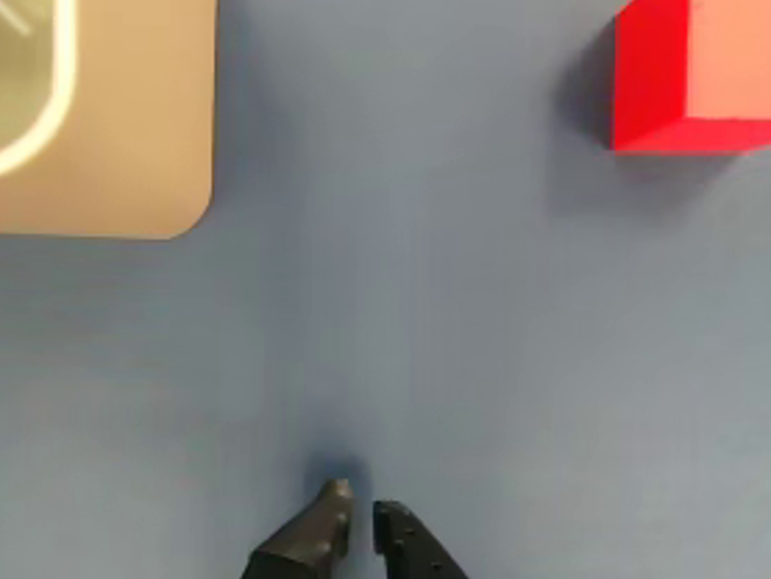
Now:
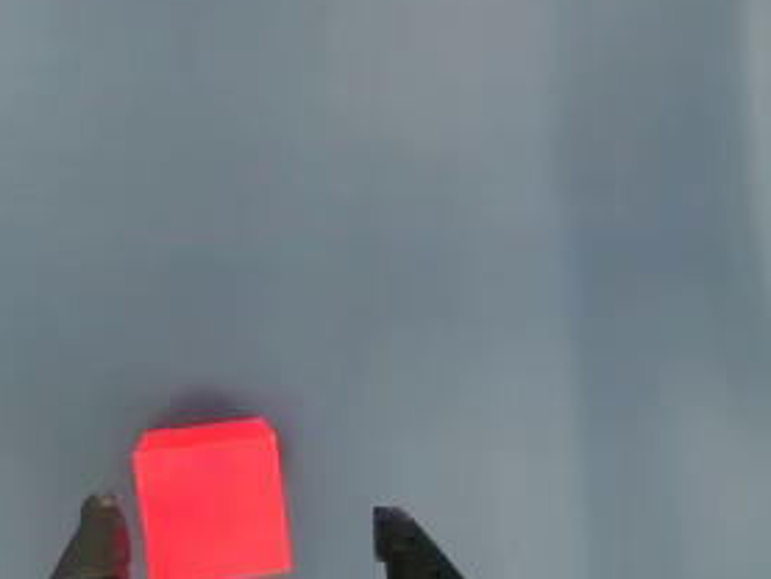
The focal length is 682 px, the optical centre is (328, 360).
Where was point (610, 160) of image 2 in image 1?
out of view
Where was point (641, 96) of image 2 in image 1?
out of view
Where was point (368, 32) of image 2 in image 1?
out of view
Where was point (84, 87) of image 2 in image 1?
out of view
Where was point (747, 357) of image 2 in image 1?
out of view
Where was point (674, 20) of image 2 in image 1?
out of view
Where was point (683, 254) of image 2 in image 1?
out of view
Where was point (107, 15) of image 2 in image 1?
out of view
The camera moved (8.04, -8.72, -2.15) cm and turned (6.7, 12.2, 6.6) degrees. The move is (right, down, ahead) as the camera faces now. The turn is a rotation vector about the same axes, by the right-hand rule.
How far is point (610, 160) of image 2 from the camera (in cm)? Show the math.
In image 1: out of view, so can't triangulate
Estimated depth ≈ 21.0 cm
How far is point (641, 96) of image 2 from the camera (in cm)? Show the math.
In image 1: out of view, so can't triangulate
Estimated depth ≈ 21.1 cm
